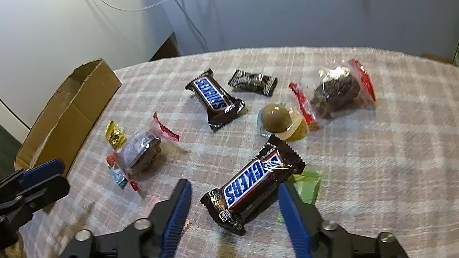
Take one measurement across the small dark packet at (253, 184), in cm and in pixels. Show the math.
True span ≈ 8.0 cm
Edge pixels: (216, 222), (290, 147)
Span in the image = √((290 - 216)² + (222 - 147)²) = 105 px
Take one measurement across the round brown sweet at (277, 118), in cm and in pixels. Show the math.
True span ≈ 2.8 cm
Edge pixels: (260, 118), (291, 118)
Span in the image = 291 - 260 = 31 px
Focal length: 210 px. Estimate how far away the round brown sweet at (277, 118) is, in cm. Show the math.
Depth = focal length × true span / span in the image = 210 × 2.8 / 31 = 19.0 cm
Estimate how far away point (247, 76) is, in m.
0.232
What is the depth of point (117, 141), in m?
0.236
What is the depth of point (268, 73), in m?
0.238
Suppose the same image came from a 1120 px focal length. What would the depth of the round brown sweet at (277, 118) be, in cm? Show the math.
Depth = focal length × true span / span in the image = 1120 × 2.8 / 31 = 101.2 cm
